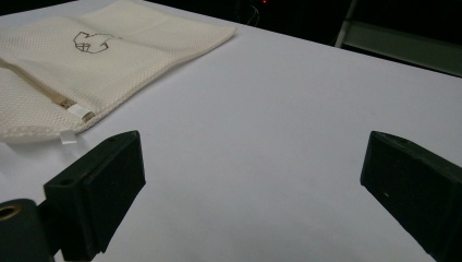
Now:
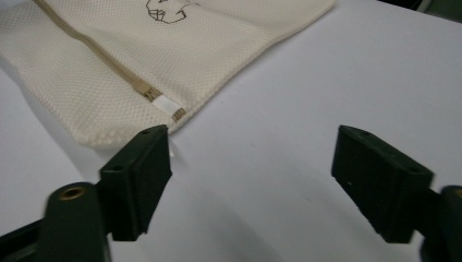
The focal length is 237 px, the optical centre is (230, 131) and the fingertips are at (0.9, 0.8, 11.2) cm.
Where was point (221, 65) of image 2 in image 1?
[130, 80]
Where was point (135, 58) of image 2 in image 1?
[57, 79]
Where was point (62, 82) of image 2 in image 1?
out of view
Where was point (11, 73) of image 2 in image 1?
out of view
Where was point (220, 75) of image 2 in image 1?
[128, 88]
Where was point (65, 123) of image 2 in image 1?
out of view
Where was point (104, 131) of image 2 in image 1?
[16, 128]
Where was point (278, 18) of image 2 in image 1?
[186, 45]
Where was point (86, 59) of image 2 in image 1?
[11, 82]
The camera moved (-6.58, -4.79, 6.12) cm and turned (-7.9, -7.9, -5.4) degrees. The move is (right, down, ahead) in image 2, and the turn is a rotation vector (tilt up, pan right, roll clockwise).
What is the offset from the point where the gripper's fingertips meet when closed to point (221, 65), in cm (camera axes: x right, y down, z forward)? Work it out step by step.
In image 1: (130, 80)
Lens distortion: small
Corrected for the turn = (130, 80) rotated by (7.9, 7.9, 5.4) degrees = (170, 40)
Parallax in x = 170 − 221 = -51 px
Pixels from centre = 170 − 230 = -60 px
Depth = (focal length × move right − pixels from centre × move ahead) ÷ parallax = (237 × (-6.58) − (-60) × 6.12) ÷ (-51) = (-1559.46 − (-367.2)) ÷ (-51) = -1192.26 ÷ (-51) = 23.4 cm
Right of the camera = (x − centre x) × depth ÷ focal length = (221 − 230) × 23.4 ÷ 237 = -0.9 cm
Down from the camera = (y − centre y) × depth ÷ focal length = (65 − 131) × 23.4 ÷ 237 = -6.5 cm
From the fingertips = (right, down, depth) − fingertips = (-0.9, -6.5, 23.4) − (0.9, 0.8, 11.2) = (-1.8, -7.3, 12.2) cm
Between the fingers? no
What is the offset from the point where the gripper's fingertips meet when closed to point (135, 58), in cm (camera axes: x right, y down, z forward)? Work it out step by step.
In image 1: (57, 79)
Lens distortion: small
Corrected for the turn = (57, 79) rotated by (7.9, 7.9, 5.4) degrees = (103, 35)
Parallax in x = 103 − 135 = -32 px
Pixels from centre = 103 − 230 = -127 px
Depth = (focal length × move right − pixels from centre × move ahead) ÷ parallax = (237 × (-6.58) − (-127) × 6.12) ÷ (-32) = (-1559.46 − (-777.24)) ÷ (-32) = -782.22 ÷ (-32) = 24.4 cm
Right of the camera = (x − centre x) × depth ÷ focal length = (135 − 230) × 24.4 ÷ 237 = -9.8 cm
Down from the camera = (y − centre y) × depth ÷ focal length = (58 − 131) × 24.4 ÷ 237 = -7.5 cm
From the fingertips = (right, down, depth) − fingertips = (-9.8, -7.5, 24.4) − (0.9, 0.8, 11.2) = (-10.7, -8.3, 13.2) cm
Between the fingers? no
